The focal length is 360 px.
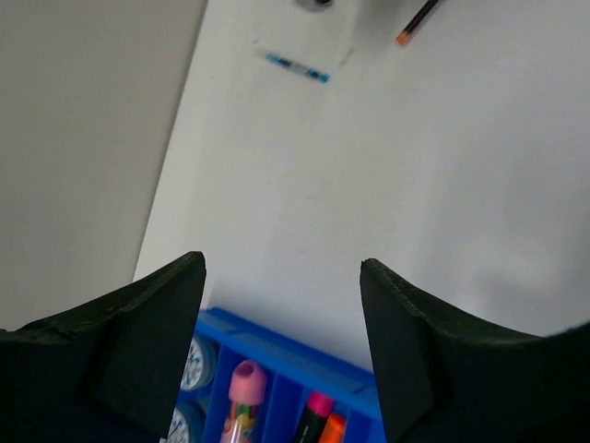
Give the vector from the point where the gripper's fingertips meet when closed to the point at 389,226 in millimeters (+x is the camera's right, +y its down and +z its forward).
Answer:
(105, -15, 230)

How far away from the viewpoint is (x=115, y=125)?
0.55 meters

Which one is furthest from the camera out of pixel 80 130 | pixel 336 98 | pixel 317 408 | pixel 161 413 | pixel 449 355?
pixel 80 130

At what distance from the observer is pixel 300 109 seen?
1.530 feet

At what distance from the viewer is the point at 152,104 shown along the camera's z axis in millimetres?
585

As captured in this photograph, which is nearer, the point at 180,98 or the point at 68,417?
the point at 68,417

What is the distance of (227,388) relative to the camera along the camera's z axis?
41.7 centimetres

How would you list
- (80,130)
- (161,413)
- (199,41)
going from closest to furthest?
(161,413) → (80,130) → (199,41)

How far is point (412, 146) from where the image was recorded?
14.79 inches

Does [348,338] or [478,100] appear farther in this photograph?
[348,338]

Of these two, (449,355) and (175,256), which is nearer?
(449,355)

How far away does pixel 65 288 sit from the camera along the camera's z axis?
0.55m

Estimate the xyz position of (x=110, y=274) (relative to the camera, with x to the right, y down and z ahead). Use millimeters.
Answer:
(-308, 83, 599)

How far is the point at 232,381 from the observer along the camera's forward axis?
41.2 centimetres

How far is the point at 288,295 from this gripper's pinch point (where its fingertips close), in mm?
299

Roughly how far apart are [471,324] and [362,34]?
42.8 centimetres

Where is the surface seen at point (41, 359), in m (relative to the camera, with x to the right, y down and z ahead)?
(-0.040, 0.021, 0.056)

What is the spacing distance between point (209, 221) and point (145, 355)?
454 mm

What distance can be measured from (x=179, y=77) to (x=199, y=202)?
229 millimetres

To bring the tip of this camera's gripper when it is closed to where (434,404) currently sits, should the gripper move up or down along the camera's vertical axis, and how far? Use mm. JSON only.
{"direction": "down", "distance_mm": 18}

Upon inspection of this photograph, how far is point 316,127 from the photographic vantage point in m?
0.45

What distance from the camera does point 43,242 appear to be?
504 millimetres

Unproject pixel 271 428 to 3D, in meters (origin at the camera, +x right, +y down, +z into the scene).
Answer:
(-0.024, 0.208, 0.367)

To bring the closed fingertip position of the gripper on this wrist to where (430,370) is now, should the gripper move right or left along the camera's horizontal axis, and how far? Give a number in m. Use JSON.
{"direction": "right", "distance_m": 0.033}

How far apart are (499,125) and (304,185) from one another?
0.21 metres

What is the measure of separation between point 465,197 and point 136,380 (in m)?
0.33

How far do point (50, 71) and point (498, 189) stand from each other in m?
0.54
